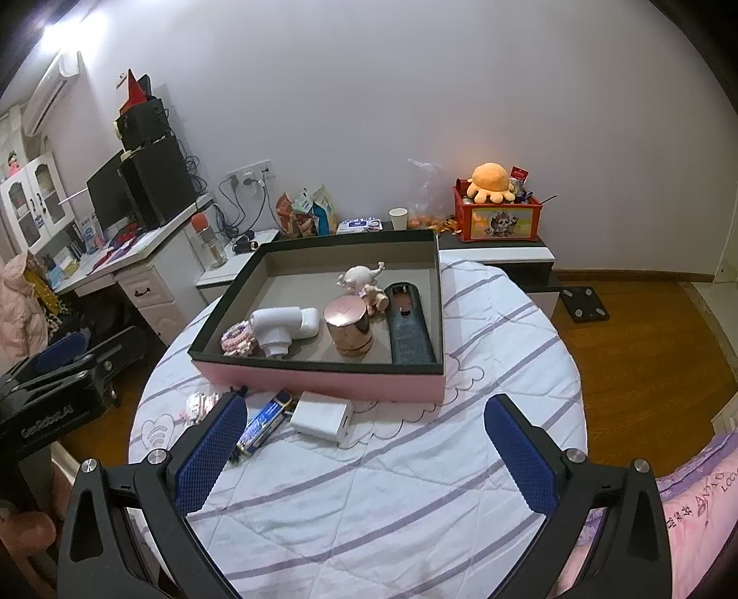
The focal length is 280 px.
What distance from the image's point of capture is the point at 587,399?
2.747ft

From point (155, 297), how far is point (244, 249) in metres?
0.462

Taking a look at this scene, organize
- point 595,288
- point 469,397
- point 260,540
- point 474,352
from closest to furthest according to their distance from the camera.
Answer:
1. point 260,540
2. point 469,397
3. point 474,352
4. point 595,288

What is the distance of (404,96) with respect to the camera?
2.803 ft

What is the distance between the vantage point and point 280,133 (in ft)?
3.276

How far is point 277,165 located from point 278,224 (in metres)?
0.304

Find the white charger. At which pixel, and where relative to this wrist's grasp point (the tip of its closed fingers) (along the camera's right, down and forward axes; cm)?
(322, 416), offset (-3.9, 5.7, 12.3)

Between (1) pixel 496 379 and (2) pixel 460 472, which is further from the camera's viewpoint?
(1) pixel 496 379

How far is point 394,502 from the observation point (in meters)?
0.196

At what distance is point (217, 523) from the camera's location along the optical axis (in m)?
0.190

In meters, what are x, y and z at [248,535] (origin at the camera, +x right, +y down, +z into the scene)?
(-0.103, 0.196, 0.183)

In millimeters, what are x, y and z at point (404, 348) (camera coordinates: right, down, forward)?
(43, 34, 297)

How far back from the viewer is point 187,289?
1.067 metres

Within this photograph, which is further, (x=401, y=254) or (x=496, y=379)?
(x=401, y=254)

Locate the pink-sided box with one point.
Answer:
[322, 379]

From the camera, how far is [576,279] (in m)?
1.302

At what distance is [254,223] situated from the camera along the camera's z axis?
1.310 metres

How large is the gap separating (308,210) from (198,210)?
0.556m

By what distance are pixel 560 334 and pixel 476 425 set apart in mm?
1182
